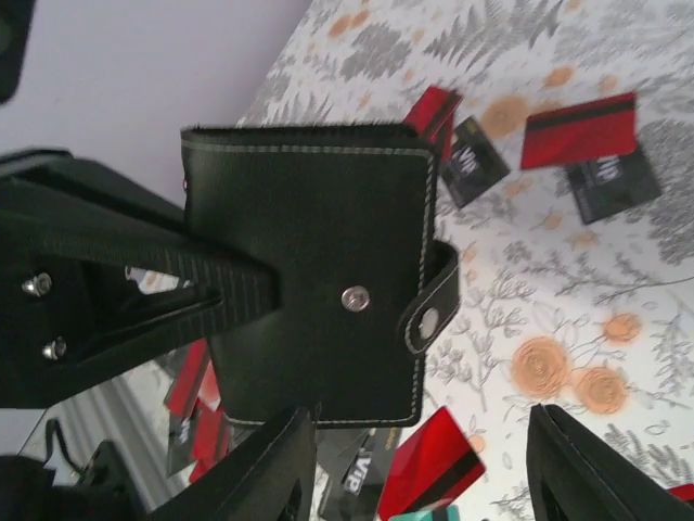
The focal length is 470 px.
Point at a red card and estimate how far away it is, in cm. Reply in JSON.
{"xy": [579, 132], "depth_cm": 35.2}
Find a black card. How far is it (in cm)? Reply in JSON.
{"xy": [612, 181], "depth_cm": 32.1}
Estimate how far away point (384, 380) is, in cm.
16.3
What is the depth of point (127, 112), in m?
0.640
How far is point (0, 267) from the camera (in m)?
0.122
